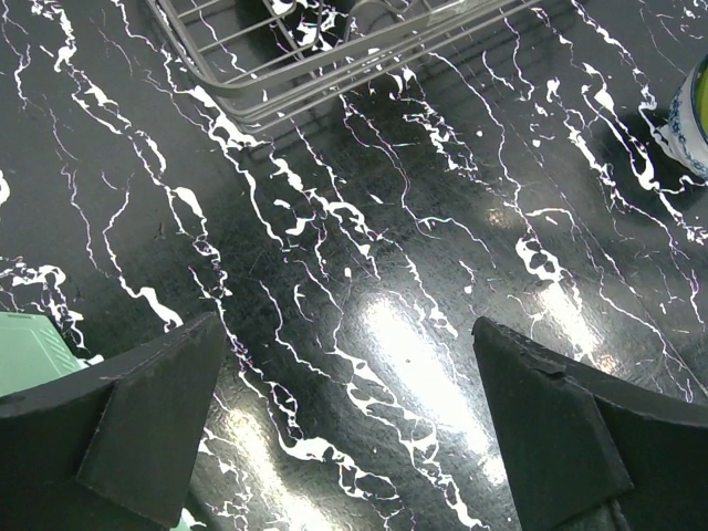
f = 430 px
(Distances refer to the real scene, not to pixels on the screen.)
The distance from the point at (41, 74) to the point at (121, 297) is 6.7 inches.
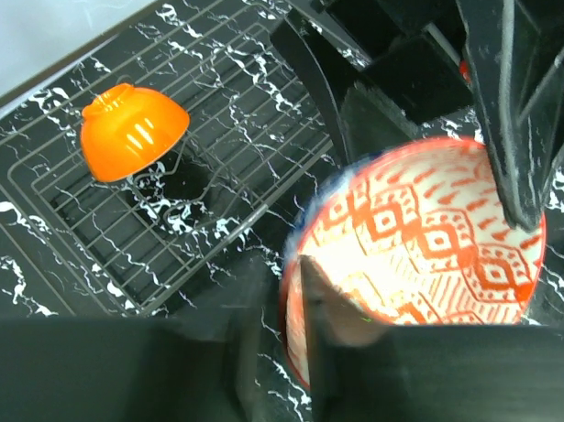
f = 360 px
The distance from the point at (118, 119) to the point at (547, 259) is 19.8 inches.
